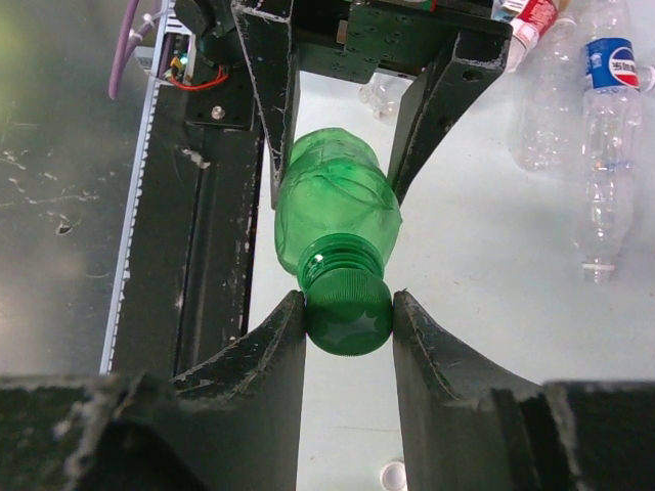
Distance from pixel column 89, row 97 to pixel column 41, row 149? Report lengths in mm. Number only.
=> 76
Give me the range from the camera to pixel column 89, row 97. Report lengths in mm. Number only.
=> 498
Estimate how far from the lens pixel column 41, row 149 is. Report lengths in mm. Number only.
=> 480
What is the distance between the camera and pixel column 316, row 213? Report lengths in mm. Number only.
=> 180
